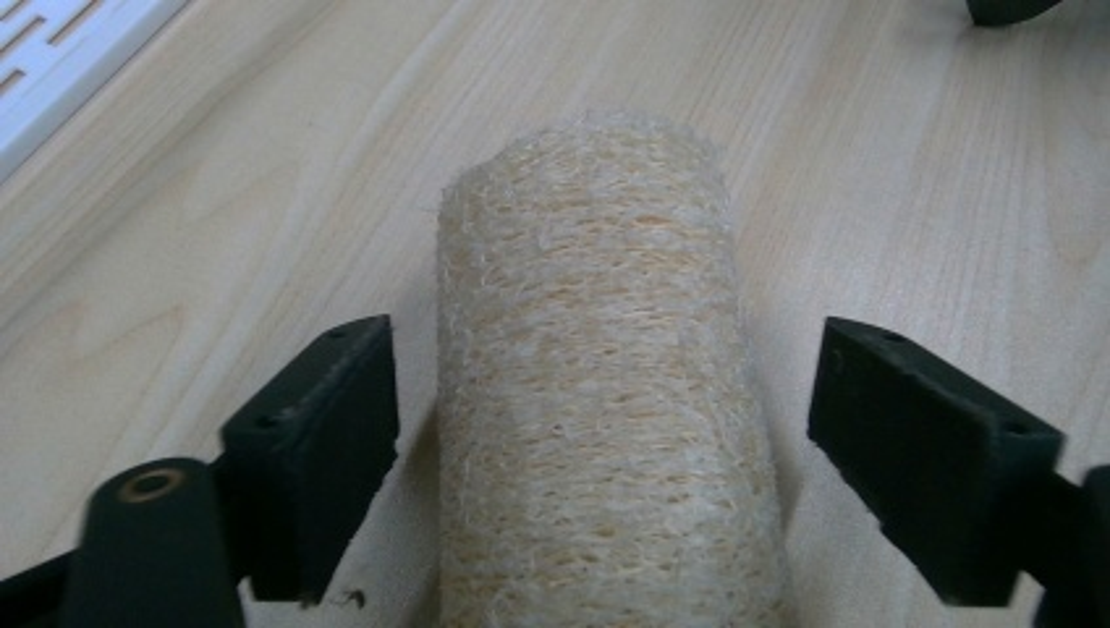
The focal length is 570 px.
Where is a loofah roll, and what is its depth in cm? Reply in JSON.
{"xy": [611, 519], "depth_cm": 6.1}
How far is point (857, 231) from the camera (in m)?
0.127
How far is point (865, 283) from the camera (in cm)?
12.2
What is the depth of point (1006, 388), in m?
0.114
